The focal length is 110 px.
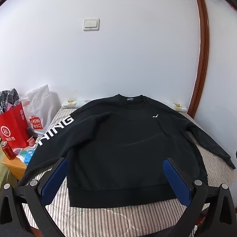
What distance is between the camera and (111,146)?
41.4 centimetres

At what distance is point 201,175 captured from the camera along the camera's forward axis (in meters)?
0.283

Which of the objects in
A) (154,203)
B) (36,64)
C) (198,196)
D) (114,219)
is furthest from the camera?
(36,64)

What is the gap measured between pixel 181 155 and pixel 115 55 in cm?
61.0

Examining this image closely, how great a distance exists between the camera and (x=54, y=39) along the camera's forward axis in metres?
0.475

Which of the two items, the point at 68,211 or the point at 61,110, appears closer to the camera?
the point at 68,211

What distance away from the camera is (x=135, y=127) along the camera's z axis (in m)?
0.523

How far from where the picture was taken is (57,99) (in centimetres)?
65.8

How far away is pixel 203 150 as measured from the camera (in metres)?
0.423

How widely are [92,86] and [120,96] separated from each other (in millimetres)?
184

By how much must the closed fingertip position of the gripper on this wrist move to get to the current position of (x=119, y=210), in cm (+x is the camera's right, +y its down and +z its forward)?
(0.9, 18.7, 8.5)

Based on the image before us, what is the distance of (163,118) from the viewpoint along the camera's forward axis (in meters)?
0.615

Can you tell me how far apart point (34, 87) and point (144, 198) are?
84.8cm

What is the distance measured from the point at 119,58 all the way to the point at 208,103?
0.701 metres

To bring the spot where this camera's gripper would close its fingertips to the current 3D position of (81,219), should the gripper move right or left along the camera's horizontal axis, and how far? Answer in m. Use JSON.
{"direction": "left", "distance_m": 0.087}

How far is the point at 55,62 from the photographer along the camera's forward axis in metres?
0.548

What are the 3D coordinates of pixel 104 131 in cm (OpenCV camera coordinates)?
(-6.1, 5.6, 48.1)

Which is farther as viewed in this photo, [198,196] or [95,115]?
[95,115]

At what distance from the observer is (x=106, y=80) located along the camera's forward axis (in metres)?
0.651

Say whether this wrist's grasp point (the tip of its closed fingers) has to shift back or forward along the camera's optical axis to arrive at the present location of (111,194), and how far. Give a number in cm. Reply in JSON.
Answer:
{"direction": "forward", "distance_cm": 12.4}

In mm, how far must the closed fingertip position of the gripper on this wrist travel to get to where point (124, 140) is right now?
320

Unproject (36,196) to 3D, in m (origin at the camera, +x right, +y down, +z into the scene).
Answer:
(-0.051, 0.048, 0.043)

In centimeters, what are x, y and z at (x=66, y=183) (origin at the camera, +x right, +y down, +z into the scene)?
(-15.6, 19.2, 27.0)

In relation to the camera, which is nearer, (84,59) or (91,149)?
(91,149)

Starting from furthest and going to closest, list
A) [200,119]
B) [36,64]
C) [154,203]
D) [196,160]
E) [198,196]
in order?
[200,119]
[36,64]
[196,160]
[154,203]
[198,196]

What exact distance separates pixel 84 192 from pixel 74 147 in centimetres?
18.0

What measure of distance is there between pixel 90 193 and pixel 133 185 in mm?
123
